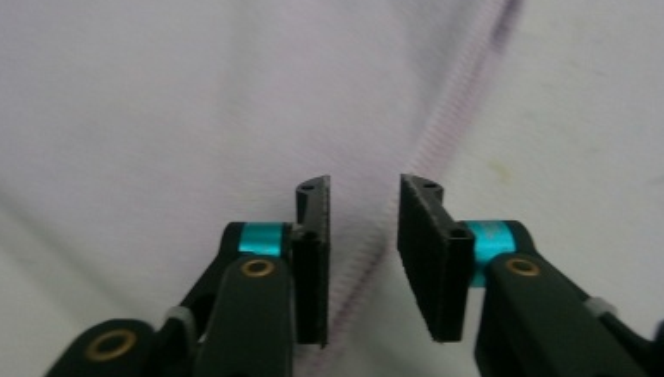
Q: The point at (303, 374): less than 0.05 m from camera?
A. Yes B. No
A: B.
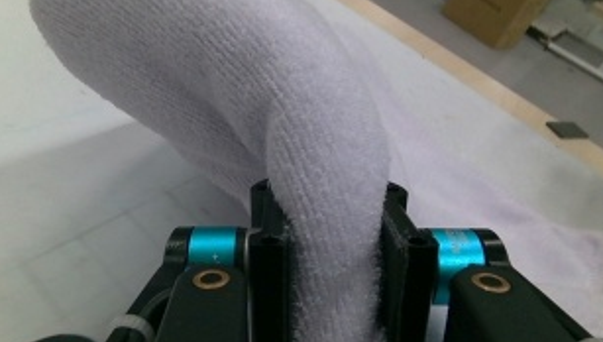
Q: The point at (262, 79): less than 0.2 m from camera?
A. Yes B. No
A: A.
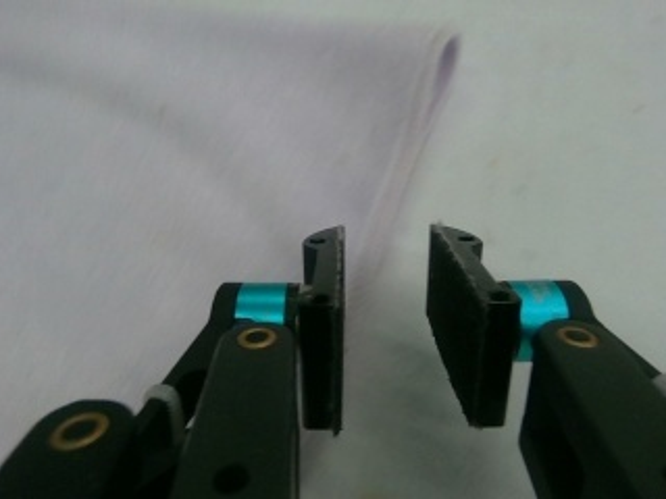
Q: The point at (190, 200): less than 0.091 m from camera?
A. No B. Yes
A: A.
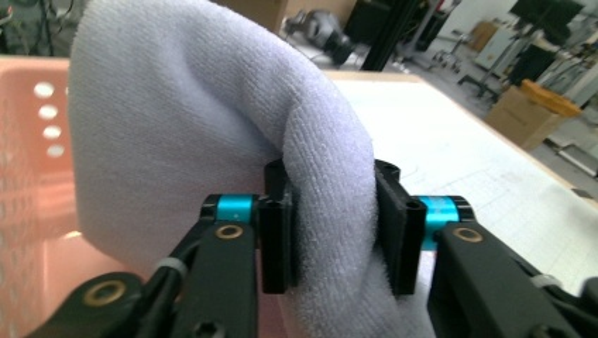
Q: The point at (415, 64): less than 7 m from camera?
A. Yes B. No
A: A.
